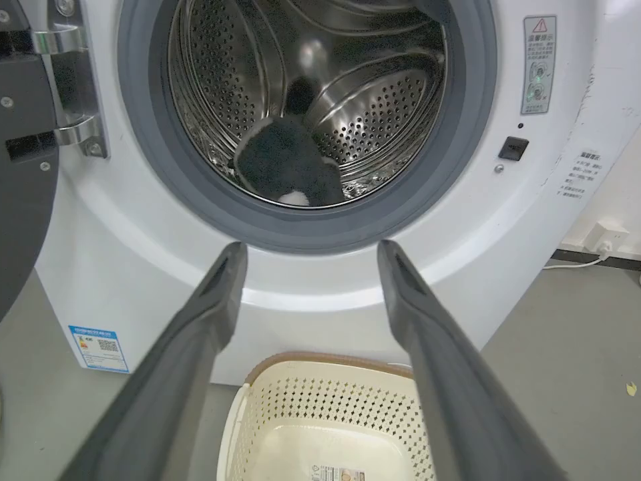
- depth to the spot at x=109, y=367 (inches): 20.2
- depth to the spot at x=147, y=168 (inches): 13.0
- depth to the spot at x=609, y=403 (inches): 26.2
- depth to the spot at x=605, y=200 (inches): 36.7
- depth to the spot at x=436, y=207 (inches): 14.1
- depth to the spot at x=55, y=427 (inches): 18.5
